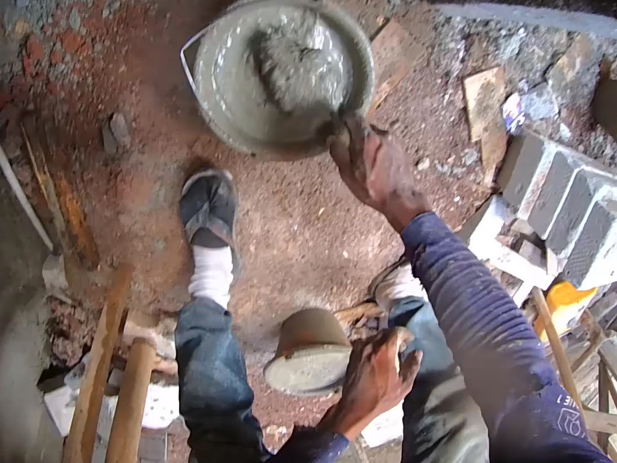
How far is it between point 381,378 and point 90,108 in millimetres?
674

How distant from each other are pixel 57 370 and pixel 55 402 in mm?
200

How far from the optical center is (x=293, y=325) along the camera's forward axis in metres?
0.86

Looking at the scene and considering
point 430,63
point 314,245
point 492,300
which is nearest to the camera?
point 492,300

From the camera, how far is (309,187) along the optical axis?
0.73 meters

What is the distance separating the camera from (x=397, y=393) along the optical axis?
0.40 meters

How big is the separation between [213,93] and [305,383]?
2.511ft

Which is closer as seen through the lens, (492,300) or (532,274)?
(492,300)

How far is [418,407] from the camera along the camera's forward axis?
537 mm

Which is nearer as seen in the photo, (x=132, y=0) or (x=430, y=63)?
(x=132, y=0)

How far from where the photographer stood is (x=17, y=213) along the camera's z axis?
0.72 metres

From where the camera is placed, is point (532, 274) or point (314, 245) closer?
point (314, 245)

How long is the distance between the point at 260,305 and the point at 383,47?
0.67m

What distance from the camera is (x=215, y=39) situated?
1.264ft

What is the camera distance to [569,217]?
0.61 m

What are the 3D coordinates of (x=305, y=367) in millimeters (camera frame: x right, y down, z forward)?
(-5, 343, 824)

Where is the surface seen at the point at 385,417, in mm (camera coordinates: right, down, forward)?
(331, 795, 1286)

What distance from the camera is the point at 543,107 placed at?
66.9 cm

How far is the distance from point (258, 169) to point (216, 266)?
212mm

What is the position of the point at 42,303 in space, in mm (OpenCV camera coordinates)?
(-902, 278, 905)

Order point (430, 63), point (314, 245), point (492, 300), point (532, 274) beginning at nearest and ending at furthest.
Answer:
point (492, 300)
point (430, 63)
point (314, 245)
point (532, 274)

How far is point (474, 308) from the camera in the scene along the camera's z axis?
33.5 cm

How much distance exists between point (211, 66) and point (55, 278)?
0.88 meters
